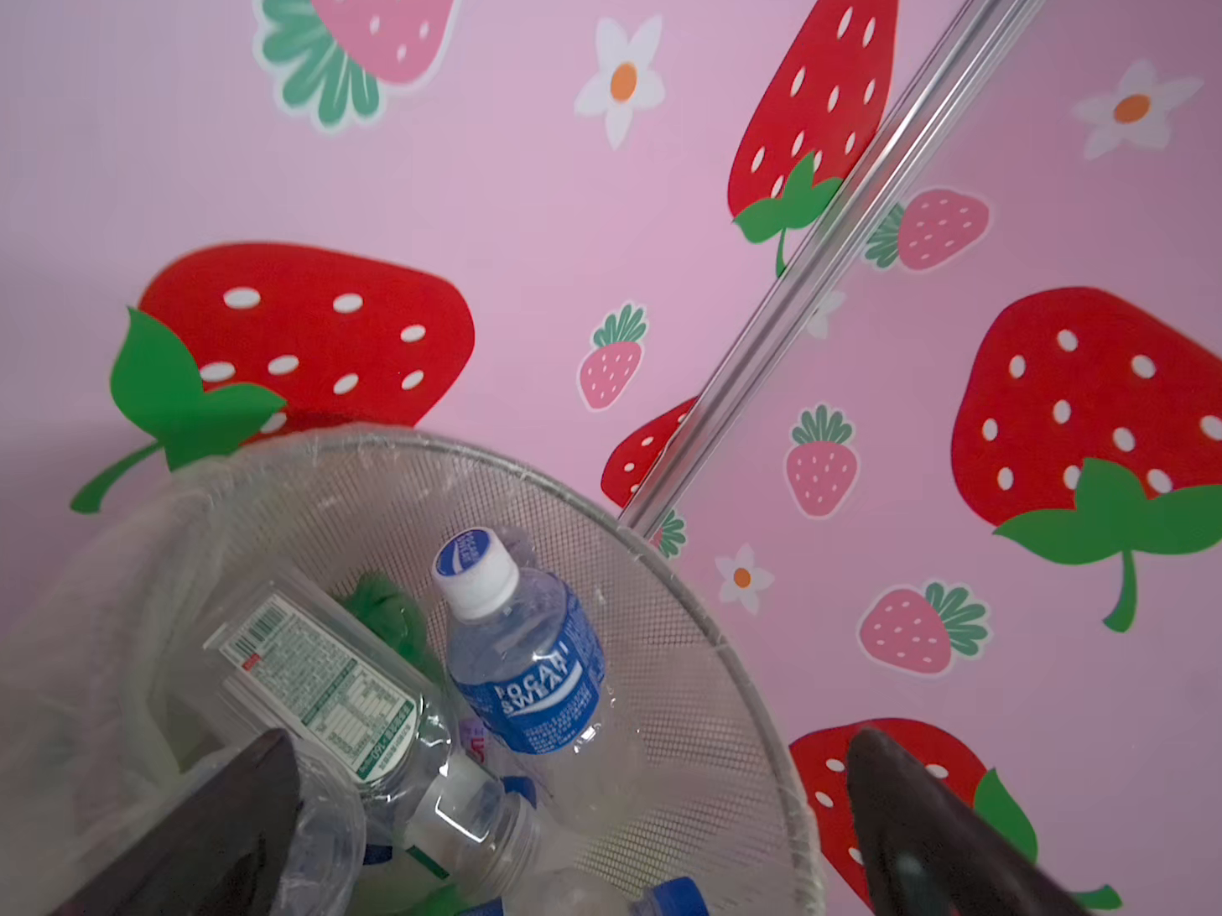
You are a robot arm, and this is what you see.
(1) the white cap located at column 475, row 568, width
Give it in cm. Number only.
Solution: 3.3
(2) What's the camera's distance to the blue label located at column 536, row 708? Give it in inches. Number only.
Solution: 9.9
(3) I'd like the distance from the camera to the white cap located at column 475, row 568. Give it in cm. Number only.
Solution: 25.5
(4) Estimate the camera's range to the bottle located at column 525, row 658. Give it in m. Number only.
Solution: 0.249
